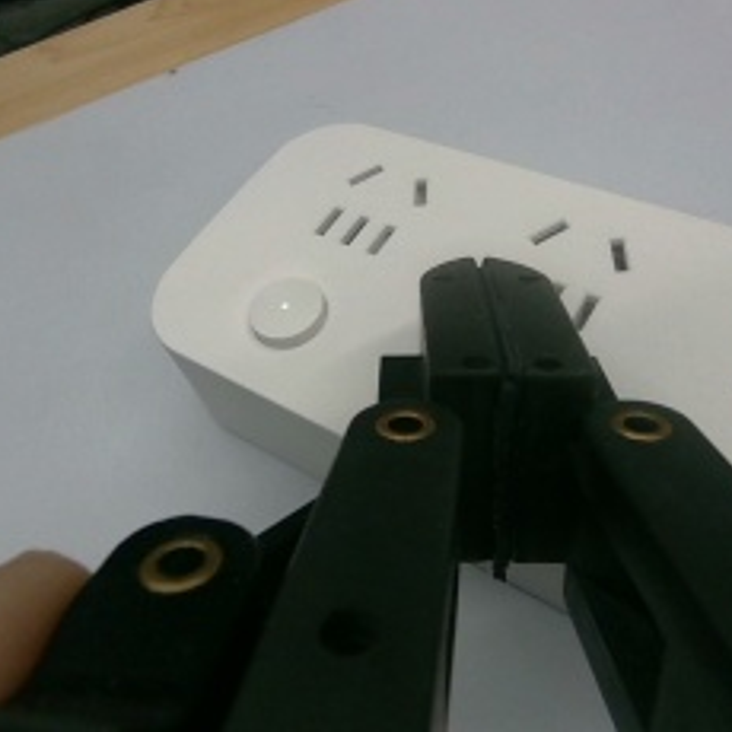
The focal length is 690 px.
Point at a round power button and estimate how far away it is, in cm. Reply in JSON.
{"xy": [284, 310], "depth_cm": 13.0}
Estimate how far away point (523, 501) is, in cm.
8.5
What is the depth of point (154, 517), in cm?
14.6
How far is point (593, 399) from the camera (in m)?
0.081
